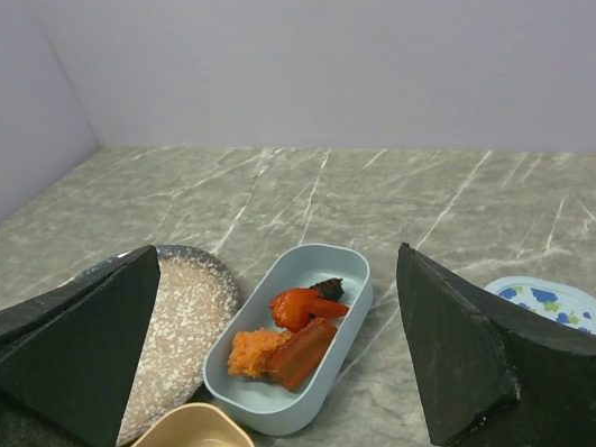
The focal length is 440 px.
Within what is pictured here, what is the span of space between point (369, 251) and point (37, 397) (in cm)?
45.0

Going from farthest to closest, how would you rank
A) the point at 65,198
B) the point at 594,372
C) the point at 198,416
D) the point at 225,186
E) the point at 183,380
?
the point at 65,198, the point at 225,186, the point at 183,380, the point at 198,416, the point at 594,372

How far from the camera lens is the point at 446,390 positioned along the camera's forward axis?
0.337ft

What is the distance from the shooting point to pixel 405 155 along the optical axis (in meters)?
0.653

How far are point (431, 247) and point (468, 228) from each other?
51mm

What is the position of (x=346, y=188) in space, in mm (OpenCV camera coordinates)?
(68, -50, 621)

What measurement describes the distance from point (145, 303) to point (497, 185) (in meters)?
0.517

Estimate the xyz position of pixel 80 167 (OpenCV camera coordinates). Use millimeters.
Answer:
(-446, -114, 889)

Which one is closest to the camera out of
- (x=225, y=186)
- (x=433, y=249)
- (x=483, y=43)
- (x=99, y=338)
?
(x=99, y=338)

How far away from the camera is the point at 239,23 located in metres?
0.656

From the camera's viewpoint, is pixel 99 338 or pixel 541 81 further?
pixel 541 81

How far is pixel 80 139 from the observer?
0.934m

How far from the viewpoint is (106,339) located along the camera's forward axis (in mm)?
108

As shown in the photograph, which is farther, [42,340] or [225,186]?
[225,186]

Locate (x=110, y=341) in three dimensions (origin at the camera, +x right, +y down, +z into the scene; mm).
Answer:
(-47, 30, 112)

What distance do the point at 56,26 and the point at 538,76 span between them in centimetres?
82.9

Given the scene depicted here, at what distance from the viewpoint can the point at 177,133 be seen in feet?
2.803

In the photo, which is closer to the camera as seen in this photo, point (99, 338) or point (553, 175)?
point (99, 338)

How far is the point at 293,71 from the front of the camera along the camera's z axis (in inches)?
26.33

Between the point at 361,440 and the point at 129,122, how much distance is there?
77.1 cm

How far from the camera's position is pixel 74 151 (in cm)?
92.6

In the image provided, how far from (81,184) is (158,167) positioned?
6.16 inches

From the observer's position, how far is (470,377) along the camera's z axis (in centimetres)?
8.9
